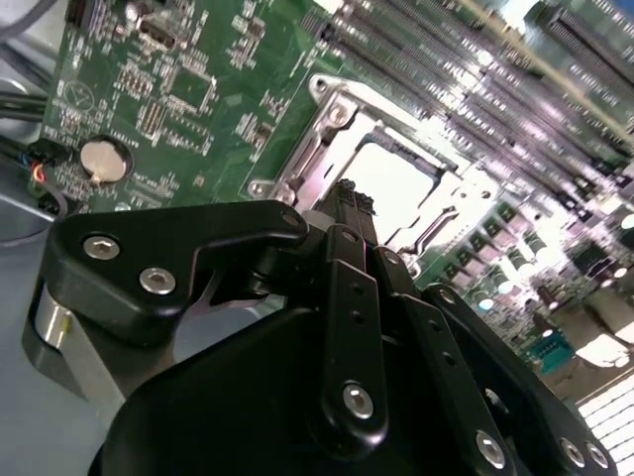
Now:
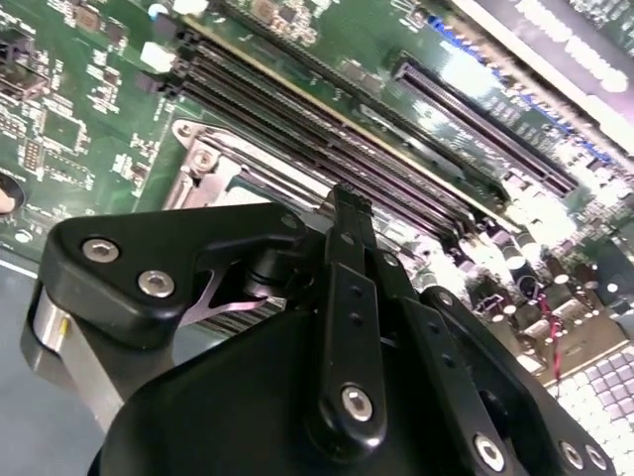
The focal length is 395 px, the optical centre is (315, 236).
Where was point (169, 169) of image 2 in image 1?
[293, 129]
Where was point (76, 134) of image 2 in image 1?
[205, 92]
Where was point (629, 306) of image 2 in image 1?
out of view
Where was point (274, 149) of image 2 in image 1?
[409, 104]
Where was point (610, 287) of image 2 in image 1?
out of view
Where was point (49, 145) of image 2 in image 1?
[172, 105]
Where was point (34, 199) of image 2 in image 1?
[142, 167]
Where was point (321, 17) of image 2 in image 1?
out of view
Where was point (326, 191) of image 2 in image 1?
[453, 149]
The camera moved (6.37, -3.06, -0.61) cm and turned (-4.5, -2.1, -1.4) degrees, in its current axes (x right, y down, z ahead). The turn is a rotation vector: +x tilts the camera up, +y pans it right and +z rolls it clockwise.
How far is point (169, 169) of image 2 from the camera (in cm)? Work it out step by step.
In image 1: (293, 129)
Lens distortion: small
Without the rotation = (293, 129) rotated by (4.5, 2.1, 1.4) degrees = (310, 95)
Shift in x = 310 - 169 = 141 px
Pixels from centre = 310 - 315 = -5 px
Depth = (focal length * move right - pixels from centre * move ahead) / shift = (395 * 6.37 - (-5) * (-0.61)) / 141 = (2516.15 - 3.05) / 141 = 2513.1 / 141 = 17.8 cm
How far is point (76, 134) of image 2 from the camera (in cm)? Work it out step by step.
In image 1: (205, 92)
Lens distortion: small
Without the rotation = (205, 92) rotated by (4.5, 2.1, 1.4) degrees = (221, 55)
Shift in x = 221 - 76 = 145 px
Pixels from centre = 221 - 315 = -94 px
Depth = (focal length * move right - pixels from centre * move ahead) / shift = (395 * 6.37 - (-94) * (-0.61)) / 145 = (2516.15 - 57.34) / 145 = 2458.81 / 145 = 17.0 cm
